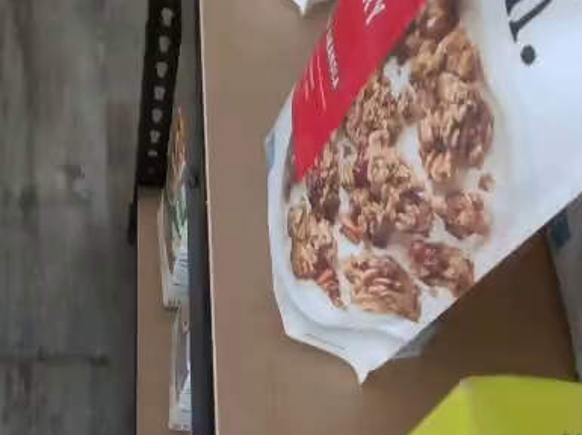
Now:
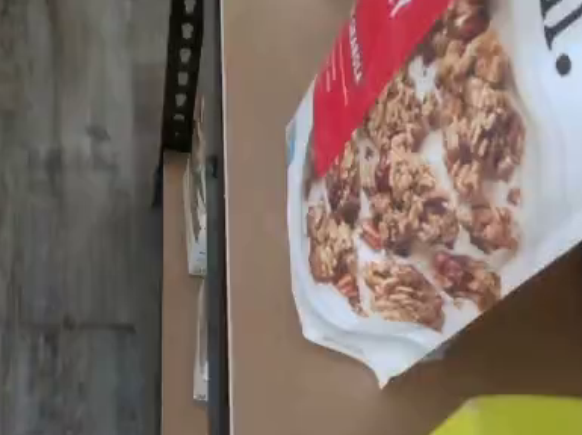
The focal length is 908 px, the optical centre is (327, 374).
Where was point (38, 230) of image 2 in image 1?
[12, 265]
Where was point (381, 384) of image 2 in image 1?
[361, 379]
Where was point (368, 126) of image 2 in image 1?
[346, 126]
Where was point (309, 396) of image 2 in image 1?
[291, 391]
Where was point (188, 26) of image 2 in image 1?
[162, 65]
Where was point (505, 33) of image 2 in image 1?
[474, 30]
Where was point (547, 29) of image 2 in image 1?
[512, 24]
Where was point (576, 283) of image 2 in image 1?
[544, 283]
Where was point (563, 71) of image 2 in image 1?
[528, 61]
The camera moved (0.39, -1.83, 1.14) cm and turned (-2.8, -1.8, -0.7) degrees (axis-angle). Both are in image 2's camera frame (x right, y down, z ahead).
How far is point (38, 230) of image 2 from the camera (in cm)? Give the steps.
Match in image 1: (12, 265)
Lens distortion: small
With the camera's turn undone = (12, 265) rotated by (2.8, 1.8, 0.7) degrees = (43, 217)
Disparity in y = 217 - 230 = -13 px
Pixels from centre = 217 - 374 = -157 px
Depth = (focal length × move down - pixels from centre × move ahead) / disparity = (908 × (-1.83) - (-157) × 1.14) / (-13) = (-1661.64 - (-178.98)) / (-13) = -1482.66 / (-13) = 114.1 cm
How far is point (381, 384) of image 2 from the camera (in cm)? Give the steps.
Match in image 1: (361, 379)
Lens distortion: small
With the camera's turn undone = (361, 379) rotated by (2.8, 1.8, 0.7) degrees = (390, 335)
Disparity in y = 335 - 384 = -49 px
Pixels from centre = 335 - 374 = -39 px
Depth = (focal length × move down - pixels from centre × move ahead) / disparity = (908 × (-1.83) - (-39) × 1.14) / (-49) = (-1661.64 - (-44.46)) / (-49) = -1617.18 / (-49) = 33.0 cm
